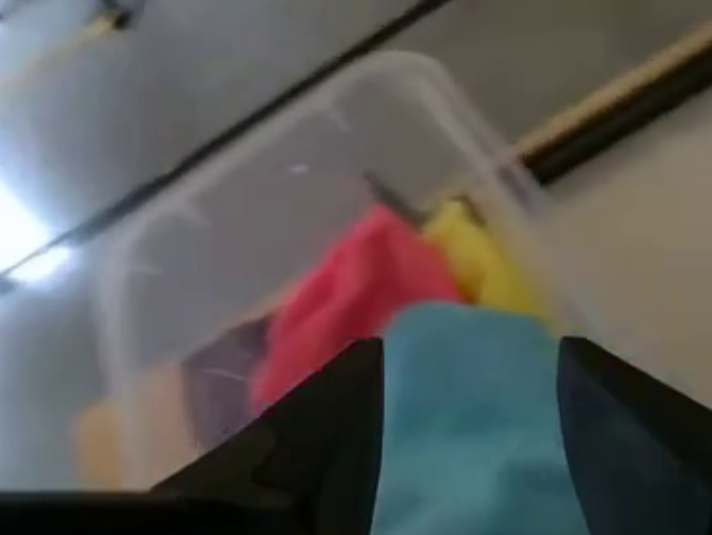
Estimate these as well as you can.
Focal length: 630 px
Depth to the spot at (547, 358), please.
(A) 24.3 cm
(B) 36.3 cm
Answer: (A)
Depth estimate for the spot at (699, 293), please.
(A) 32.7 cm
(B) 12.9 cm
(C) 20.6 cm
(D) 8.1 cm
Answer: (A)
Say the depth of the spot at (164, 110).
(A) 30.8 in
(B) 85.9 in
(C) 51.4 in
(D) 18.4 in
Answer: (B)
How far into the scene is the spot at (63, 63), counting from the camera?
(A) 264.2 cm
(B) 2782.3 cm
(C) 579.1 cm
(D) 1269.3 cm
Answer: (A)
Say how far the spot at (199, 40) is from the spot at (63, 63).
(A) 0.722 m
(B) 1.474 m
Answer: (A)
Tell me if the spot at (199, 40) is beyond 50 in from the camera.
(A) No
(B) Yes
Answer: (B)
